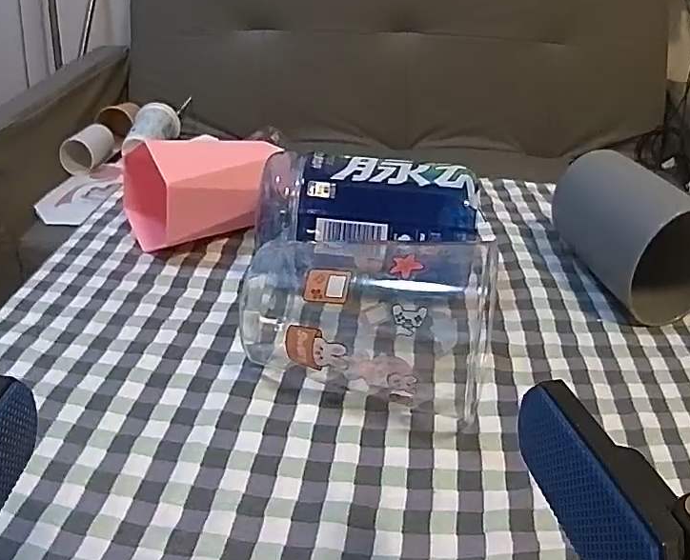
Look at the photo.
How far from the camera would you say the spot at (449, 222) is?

283 mm

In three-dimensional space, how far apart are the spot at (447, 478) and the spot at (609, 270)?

158 mm

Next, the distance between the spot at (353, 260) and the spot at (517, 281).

147 mm

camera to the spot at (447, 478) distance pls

210 mm

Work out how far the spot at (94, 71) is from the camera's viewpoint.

1060 mm

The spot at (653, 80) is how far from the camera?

1087 mm

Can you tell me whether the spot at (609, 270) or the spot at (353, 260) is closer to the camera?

the spot at (353, 260)

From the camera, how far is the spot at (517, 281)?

335 mm

